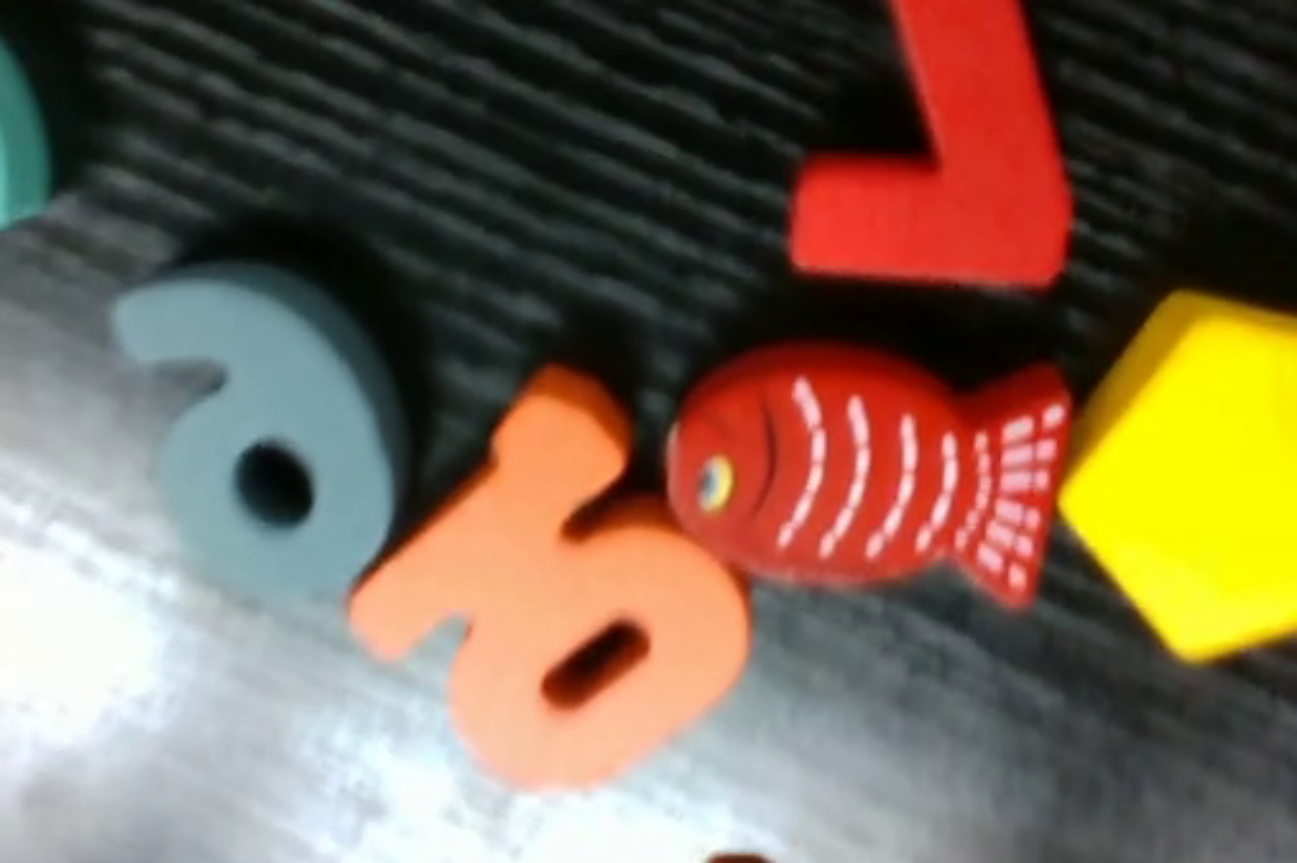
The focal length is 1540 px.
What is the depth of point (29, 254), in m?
0.178
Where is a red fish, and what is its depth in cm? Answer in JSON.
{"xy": [864, 478], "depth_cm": 15.9}
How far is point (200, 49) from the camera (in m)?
0.166
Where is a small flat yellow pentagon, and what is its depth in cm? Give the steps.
Pixel: (1208, 460)
Edge pixels: (1189, 292), (1189, 660)
Apparent size = 660 - 292 = 368 px
Actual size: about 3.8 cm
Distance from the camera = focal length * actual size / apparent size = 1540 * 3.8 / 368 = 15.9 cm
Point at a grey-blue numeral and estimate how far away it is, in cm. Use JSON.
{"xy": [264, 425], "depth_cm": 17.0}
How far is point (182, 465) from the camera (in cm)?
17.8
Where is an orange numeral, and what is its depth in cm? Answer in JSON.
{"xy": [557, 588], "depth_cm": 17.3}
